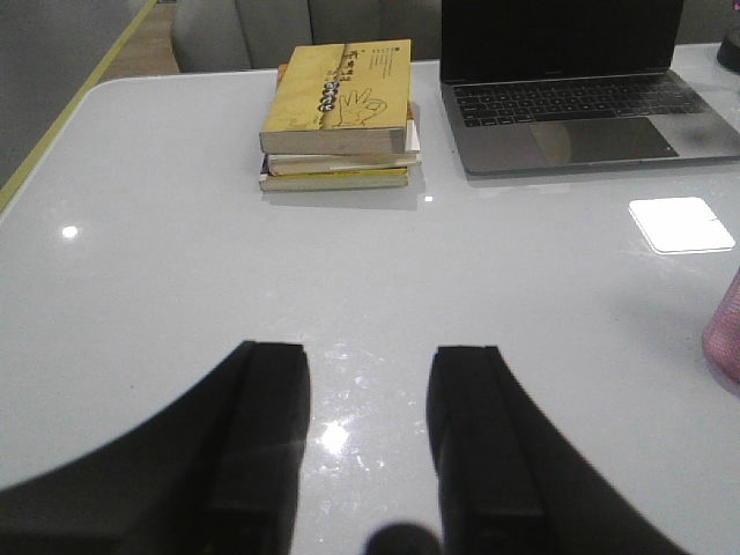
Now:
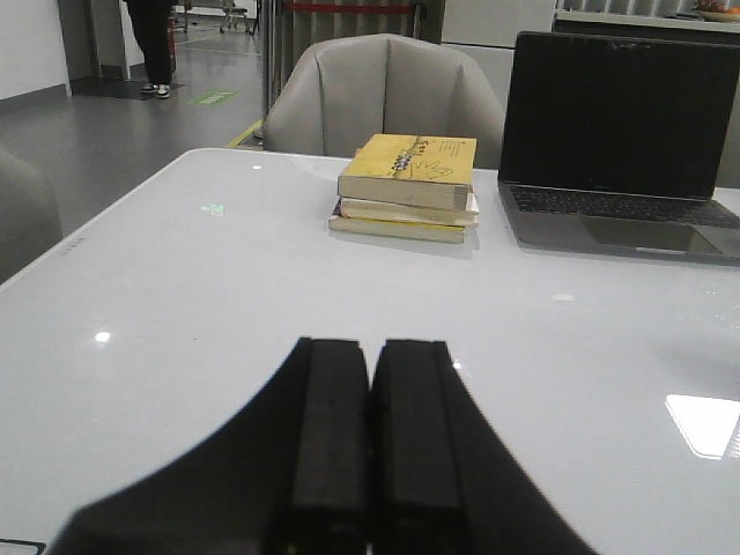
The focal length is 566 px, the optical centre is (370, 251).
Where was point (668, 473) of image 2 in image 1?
[620, 471]
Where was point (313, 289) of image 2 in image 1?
[253, 285]
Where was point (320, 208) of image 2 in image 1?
[250, 159]
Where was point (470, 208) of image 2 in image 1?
[410, 147]
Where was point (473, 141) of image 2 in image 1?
[407, 44]
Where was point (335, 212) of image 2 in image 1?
[264, 170]
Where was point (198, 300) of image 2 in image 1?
[130, 325]
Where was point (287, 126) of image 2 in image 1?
[196, 30]
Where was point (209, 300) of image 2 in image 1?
[142, 322]
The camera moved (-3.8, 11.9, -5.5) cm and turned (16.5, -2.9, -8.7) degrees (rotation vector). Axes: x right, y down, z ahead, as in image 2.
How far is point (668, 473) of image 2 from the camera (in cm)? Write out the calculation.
In image 1: (620, 471)
Lens distortion: small
Corrected for the turn = (620, 471) rotated by (-16.5, 2.9, 8.7) degrees = (649, 748)
Disparity in y = 748 - 473 = 275 px
Pixels from centre = 748 - 251 = 497 px
Depth = (focal length * move down - pixels from centre * move ahead) / disparity = (566 * 11.9 - 497 * (-5.5)) / 275 = (6735.4 - (-2733.5)) / 275 = 9468.9 / 275 = 34.4 cm
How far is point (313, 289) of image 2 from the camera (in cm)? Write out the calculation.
In image 1: (253, 285)
Lens distortion: small
Corrected for the turn = (253, 285) rotated by (-16.5, 2.9, 8.7) degrees = (260, 437)
Disparity in y = 437 - 289 = 148 px
Pixels from centre = 437 - 251 = 186 px
Depth = (focal length * move down - pixels from centre * move ahead) / disparity = (566 * 11.9 - 186 * (-5.5)) / 148 = (6735.4 - (-1023)) / 148 = 7758.4 / 148 = 52.4 cm
